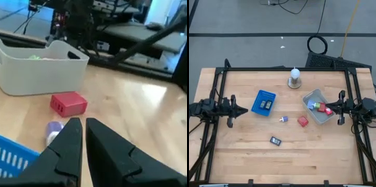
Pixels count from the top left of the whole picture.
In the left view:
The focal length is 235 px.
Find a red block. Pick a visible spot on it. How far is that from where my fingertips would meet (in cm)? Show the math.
Where the fingertips would meet: pixel (82, 126), depth ≈ 11.0 cm
Red block: pixel (69, 103), depth ≈ 47.1 cm
Forward = object depth − fingertip depth = 47.1 − 11.0 = 36.1 cm
Right of the fingertips ≈ 0.8 cm
Down from the fingertips ≈ 1.8 cm
Total distance = √(forward² + right² + down²) = √(36.1² + 0.8² + 1.8²) = 36.2 cm
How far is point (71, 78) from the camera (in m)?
0.546
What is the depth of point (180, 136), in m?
0.500
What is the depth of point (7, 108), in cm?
46.3
